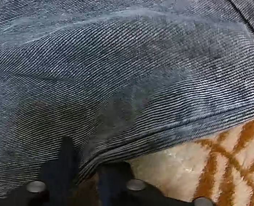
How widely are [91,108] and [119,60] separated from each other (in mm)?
31

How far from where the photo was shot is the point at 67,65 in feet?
0.419

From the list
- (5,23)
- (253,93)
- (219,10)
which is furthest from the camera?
(5,23)

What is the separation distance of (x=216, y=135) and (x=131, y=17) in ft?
0.256

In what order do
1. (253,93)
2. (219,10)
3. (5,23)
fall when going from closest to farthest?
(253,93) < (219,10) < (5,23)

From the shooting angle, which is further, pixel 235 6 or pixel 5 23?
pixel 5 23

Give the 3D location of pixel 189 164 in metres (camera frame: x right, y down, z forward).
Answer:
(0.033, 0.031, 0.108)

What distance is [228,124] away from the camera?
0.338 feet

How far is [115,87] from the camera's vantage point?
12.2 cm

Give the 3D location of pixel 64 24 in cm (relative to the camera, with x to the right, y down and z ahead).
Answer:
(-3.9, -5.1, 13.2)

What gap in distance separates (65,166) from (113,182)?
0.92 inches

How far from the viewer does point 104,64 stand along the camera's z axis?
0.402ft

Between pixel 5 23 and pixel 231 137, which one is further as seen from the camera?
pixel 5 23

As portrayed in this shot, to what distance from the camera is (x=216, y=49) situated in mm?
108

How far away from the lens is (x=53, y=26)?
0.135 metres

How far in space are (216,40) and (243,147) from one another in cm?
5.7

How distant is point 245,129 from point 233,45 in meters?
0.044

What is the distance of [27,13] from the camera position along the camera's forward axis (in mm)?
147

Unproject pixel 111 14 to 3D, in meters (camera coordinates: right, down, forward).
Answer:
(-0.008, -0.054, 0.129)

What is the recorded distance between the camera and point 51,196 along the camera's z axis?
0.078 metres

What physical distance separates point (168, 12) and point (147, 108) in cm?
6.1

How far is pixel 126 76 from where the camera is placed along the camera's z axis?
0.121 m

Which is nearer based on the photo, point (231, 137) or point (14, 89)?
point (231, 137)
